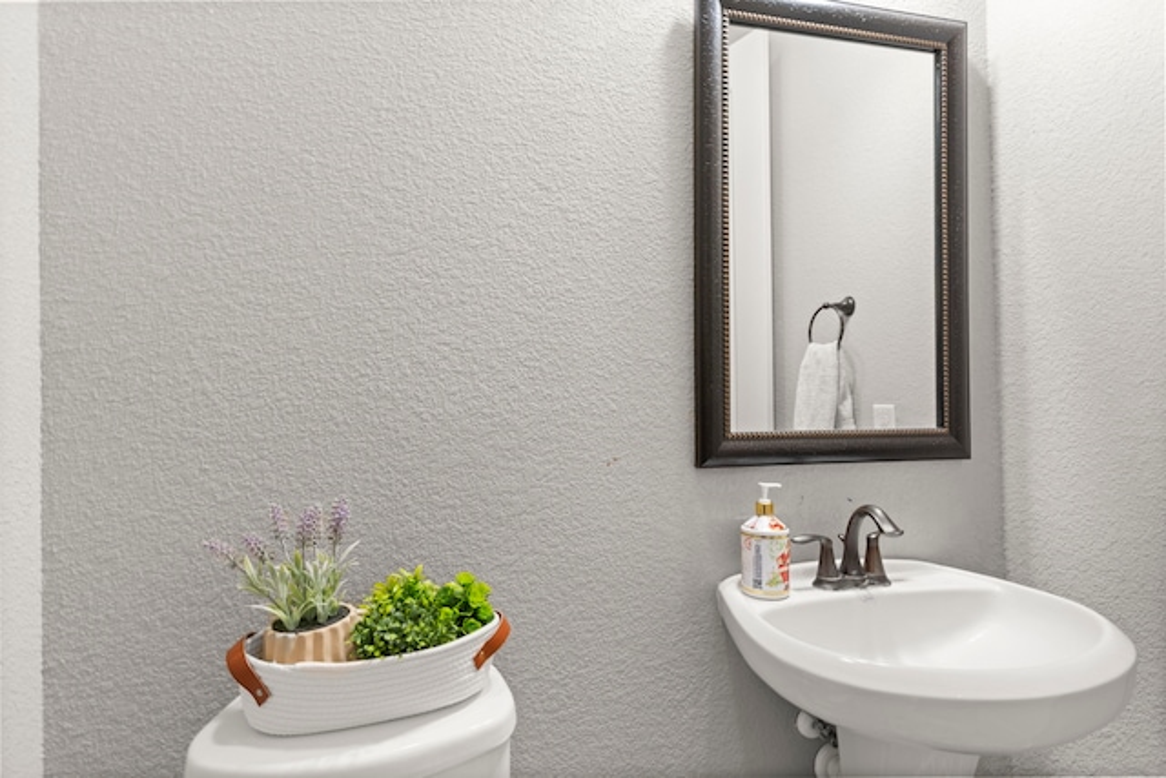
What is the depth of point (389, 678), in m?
0.750
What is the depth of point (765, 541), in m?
1.047
